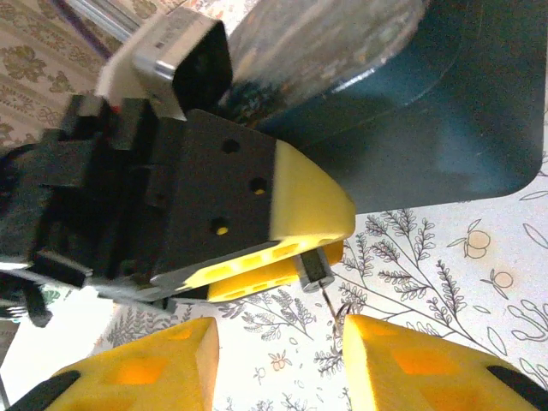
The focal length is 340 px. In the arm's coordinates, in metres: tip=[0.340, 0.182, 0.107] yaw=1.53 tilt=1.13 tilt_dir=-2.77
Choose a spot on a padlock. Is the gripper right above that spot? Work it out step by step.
Padlock: at (314, 268)
Spot straight below the gripper: (411, 358)
Error right in the picture ≈ -0.001 m
Error up in the picture ≈ 0.024 m
Picture right, in the arm's axes = (cos(yaw), sin(yaw)) = (cos(1.53), sin(1.53)) = (0.041, 0.999)
Picture up, in the arm's axes = (-sin(yaw), cos(yaw)) = (-0.999, 0.041)
Move = error right × picture right + error up × picture up = -0.001 × (0.041, 0.999) + 0.024 × (-0.999, 0.041) = (-0.024, 0.000) m
New position = tip + move = (0.340, 0.182) + (-0.024, 0.000) = (0.316, 0.182) m
Length of the move = √((-0.024)² + 0.000²) = 0.024 m
Lined up (within 0.02 m)? 0.024 ≥ 0.02, so no
